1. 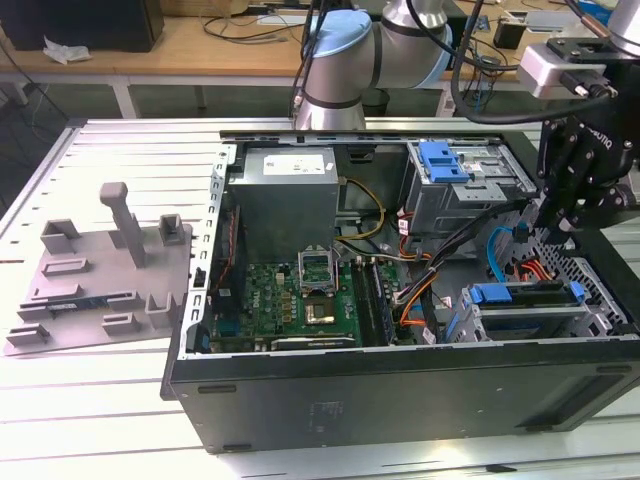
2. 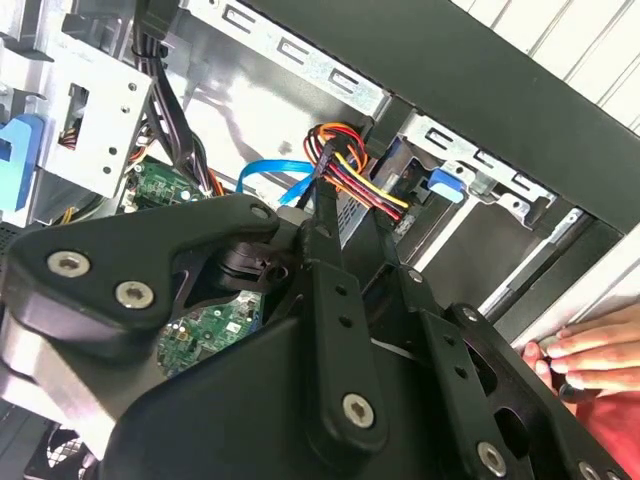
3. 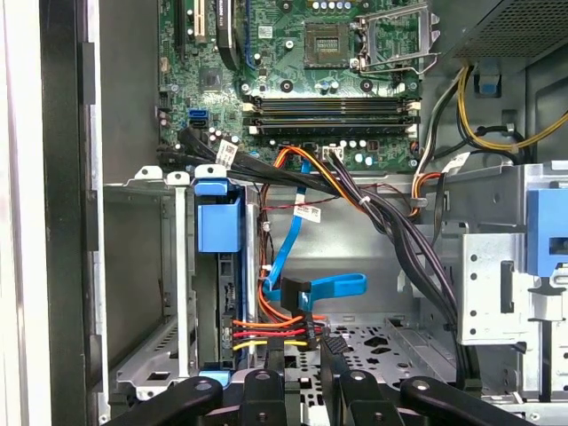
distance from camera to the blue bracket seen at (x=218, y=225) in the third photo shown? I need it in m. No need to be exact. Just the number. 0.19
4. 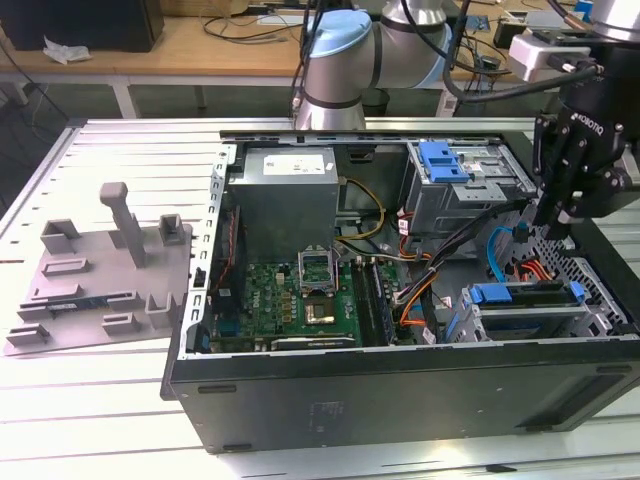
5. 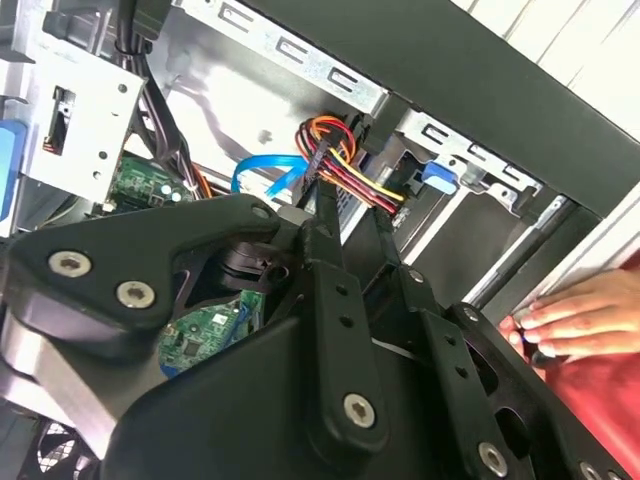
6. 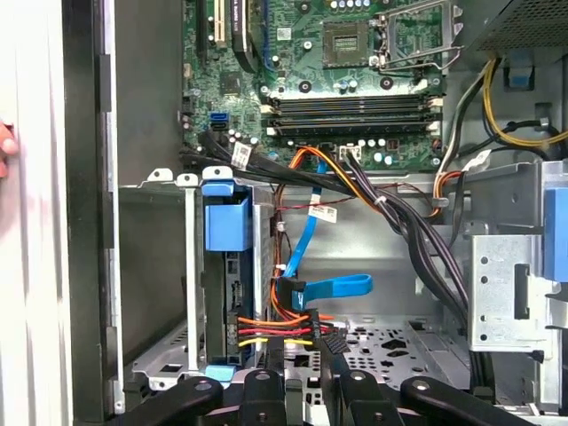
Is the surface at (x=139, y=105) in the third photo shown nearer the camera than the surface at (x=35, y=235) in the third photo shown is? No.
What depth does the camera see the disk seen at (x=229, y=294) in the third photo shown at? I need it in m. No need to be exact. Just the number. 0.20
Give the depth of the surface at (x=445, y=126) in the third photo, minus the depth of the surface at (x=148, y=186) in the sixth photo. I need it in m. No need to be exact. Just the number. 0.12
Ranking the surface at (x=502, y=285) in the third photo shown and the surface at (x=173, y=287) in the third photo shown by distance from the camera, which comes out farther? surface at (x=173, y=287) in the third photo shown
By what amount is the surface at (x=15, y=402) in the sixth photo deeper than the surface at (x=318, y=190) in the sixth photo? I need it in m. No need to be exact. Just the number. 0.10
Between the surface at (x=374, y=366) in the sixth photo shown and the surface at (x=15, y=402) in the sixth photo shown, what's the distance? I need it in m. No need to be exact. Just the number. 0.41
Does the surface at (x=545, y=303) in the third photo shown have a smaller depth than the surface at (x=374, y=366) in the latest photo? Yes.
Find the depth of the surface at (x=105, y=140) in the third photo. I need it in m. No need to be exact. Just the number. 0.22
